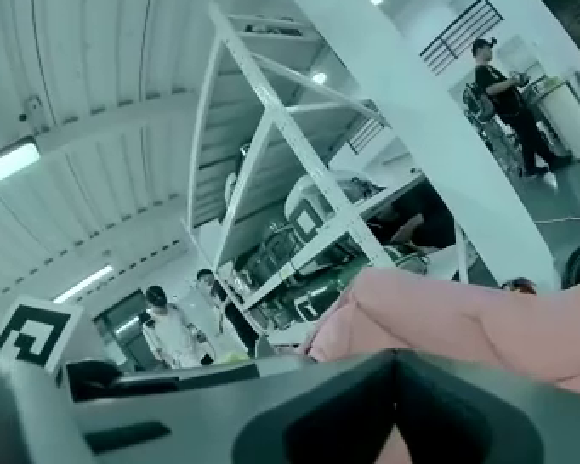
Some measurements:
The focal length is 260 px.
closer to camera: point (208, 186) or point (471, 201)?
Point (471, 201) sits closer.
What is the distance between the camera and point (361, 2)? Roughly is fine.
I'd say 92 cm.
Which one is closer to the lens, point (361, 73) or point (415, 7), in this image?
Looks like point (361, 73).
